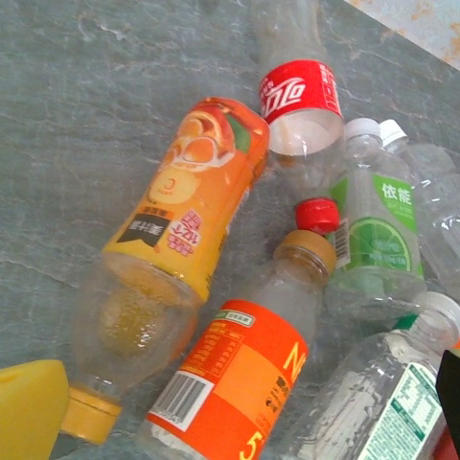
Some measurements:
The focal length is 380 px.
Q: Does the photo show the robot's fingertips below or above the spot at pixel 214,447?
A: above
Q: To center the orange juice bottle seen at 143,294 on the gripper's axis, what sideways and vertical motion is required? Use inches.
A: 2.0 inches to the left, 1.3 inches down
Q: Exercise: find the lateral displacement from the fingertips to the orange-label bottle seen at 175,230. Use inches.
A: 1.5 inches to the left
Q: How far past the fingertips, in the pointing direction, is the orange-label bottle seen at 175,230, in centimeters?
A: 10.4 centimeters
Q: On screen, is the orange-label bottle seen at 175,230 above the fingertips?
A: yes
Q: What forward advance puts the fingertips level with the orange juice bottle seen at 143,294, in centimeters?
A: 7.7 centimeters
